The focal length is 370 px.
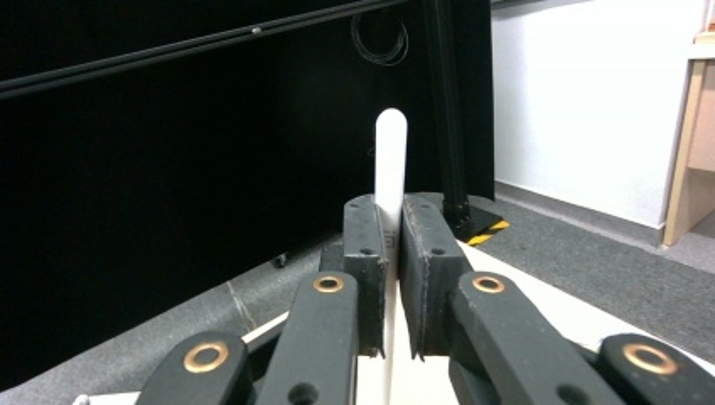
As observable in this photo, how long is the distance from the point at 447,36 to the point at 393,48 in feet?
0.746

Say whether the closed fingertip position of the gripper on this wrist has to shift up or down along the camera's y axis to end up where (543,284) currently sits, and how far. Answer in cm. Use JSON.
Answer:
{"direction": "down", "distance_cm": 11.2}

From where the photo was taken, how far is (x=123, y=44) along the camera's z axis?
3.467ft

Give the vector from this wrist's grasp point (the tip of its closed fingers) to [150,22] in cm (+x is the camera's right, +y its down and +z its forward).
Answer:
(-61.5, -53.6, 96.1)

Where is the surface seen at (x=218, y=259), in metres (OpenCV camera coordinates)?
(-0.554, 0.229, 1.470)

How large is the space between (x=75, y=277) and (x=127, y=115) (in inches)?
22.66

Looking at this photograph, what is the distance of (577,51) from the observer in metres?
1.320

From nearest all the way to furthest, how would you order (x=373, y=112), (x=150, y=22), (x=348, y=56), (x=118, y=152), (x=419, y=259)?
(x=419, y=259) → (x=150, y=22) → (x=118, y=152) → (x=348, y=56) → (x=373, y=112)

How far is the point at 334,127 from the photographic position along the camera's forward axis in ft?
4.992

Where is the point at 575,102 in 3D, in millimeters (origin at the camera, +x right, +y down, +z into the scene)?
(842, -383, 1396)

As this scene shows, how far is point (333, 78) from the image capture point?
143.5 cm

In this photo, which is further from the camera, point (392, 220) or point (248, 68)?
point (248, 68)

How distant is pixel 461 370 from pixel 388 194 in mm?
44

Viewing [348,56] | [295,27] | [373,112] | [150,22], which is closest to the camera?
[150,22]

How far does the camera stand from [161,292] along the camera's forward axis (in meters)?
1.392

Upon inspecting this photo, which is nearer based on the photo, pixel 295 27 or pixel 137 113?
pixel 137 113

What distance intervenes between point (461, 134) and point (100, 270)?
1464 mm

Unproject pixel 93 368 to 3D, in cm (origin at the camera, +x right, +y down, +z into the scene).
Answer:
(-96.4, 61.2, 133.3)

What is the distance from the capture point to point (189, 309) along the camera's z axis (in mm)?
1522

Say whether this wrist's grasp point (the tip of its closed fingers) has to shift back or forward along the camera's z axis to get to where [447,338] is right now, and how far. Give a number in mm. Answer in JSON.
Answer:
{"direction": "back", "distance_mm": 33}

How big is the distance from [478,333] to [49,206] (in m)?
1.419

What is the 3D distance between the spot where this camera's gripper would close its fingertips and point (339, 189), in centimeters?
155.0

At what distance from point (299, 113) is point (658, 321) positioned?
135.7cm

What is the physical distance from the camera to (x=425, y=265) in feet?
0.251

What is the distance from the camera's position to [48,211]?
1112 millimetres

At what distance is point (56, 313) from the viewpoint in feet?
4.019
